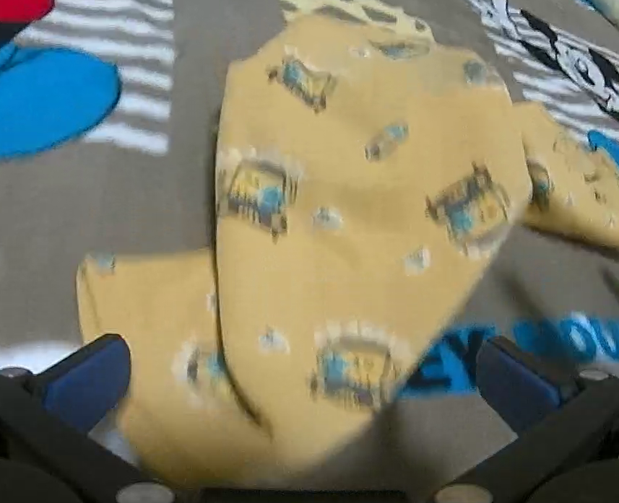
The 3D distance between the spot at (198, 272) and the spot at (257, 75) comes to 0.09m.
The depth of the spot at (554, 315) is 0.28m.
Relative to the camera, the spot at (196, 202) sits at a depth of 0.23m.
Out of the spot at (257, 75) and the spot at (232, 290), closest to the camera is the spot at (232, 290).
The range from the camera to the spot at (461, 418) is 0.22m.
